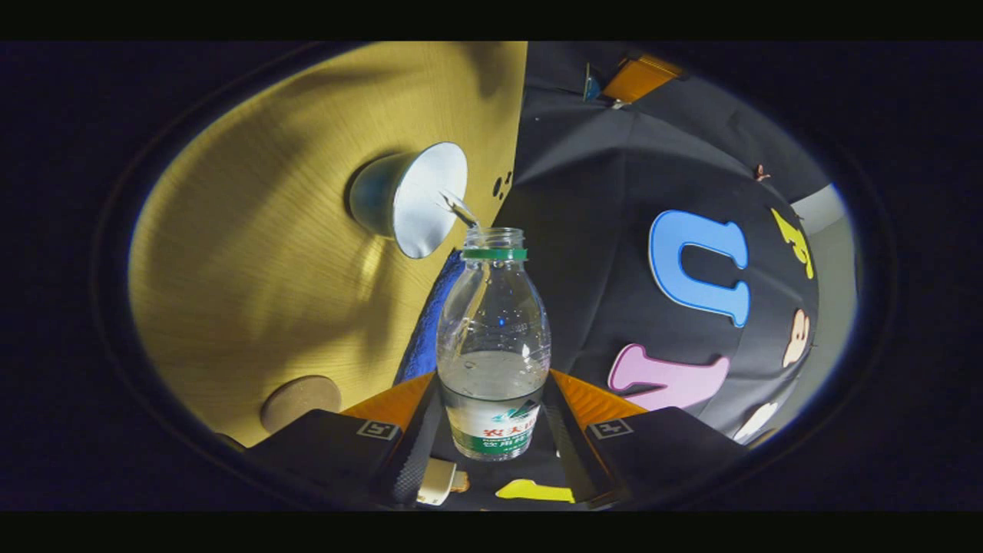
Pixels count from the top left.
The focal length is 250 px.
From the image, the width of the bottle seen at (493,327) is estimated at 6 centimeters.
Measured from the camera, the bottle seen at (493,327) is 11 centimeters away.
